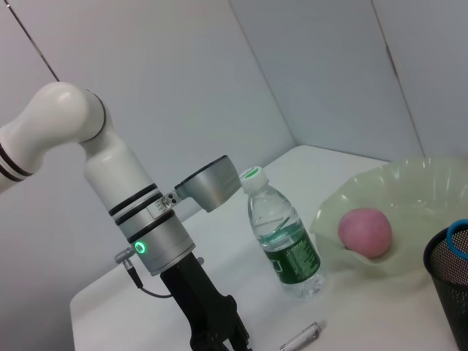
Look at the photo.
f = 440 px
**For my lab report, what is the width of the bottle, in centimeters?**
Looks like 5.8 centimeters.

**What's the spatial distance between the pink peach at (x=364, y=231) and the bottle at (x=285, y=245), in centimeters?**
~9.9 centimeters

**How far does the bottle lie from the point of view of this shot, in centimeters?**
52.8 centimeters or so.

